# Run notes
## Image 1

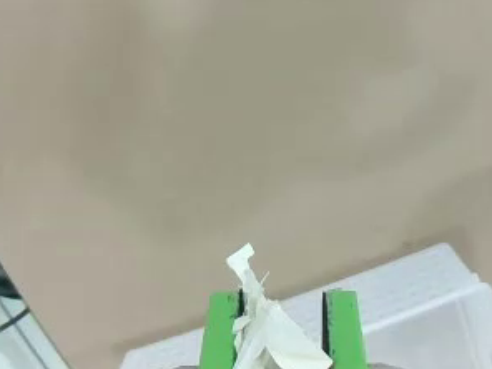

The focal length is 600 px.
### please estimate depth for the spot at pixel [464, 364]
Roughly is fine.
That's 46 cm.

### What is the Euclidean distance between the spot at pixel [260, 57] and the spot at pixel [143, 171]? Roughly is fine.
11 cm or so.

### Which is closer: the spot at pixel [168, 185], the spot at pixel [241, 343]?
It looks like the spot at pixel [241, 343] is nearer.

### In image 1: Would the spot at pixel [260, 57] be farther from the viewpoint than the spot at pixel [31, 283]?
No.

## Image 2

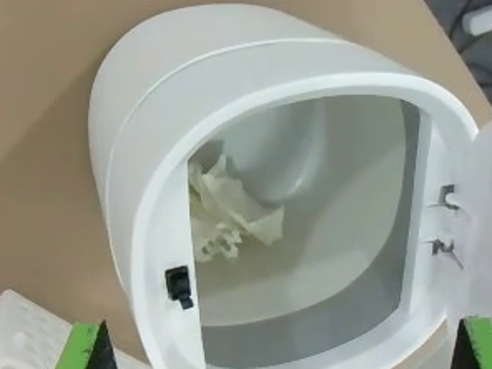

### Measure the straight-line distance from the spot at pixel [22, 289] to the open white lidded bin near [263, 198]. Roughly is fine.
It's about 15 cm.

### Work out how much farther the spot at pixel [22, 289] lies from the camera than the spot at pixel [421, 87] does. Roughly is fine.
Roughly 14 cm.

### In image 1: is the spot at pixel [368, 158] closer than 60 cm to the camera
Yes.

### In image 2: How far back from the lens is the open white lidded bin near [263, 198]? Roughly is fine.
It's 33 cm away.

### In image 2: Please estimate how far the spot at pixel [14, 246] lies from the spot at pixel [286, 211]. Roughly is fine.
They're about 15 cm apart.

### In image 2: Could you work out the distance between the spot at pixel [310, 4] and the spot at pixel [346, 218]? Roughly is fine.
Best guess: 11 cm.

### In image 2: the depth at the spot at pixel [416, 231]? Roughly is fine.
23 cm.

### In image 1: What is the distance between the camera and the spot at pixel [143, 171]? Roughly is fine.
41 cm, roughly.

